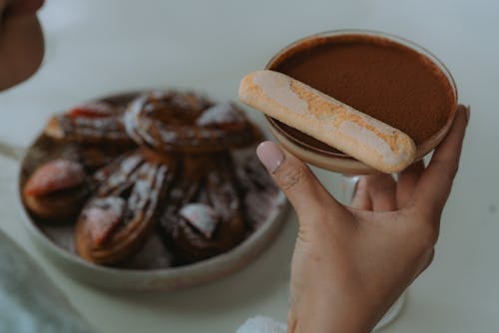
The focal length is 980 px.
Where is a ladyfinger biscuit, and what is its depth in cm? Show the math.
Position in the image: (328, 120)
Opposite edges: (243, 80), (412, 160)
Size in the image = sqrt((412 - 243)^2 + (160 - 80)^2) = 187 px
Physical size ≈ 9.9 cm
Distance = focal length * physical size / size in the image = 980 * 9.9 / 187 = 51.9 cm
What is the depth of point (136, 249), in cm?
72.1
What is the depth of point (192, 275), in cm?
70.3
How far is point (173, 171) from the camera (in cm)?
76.1
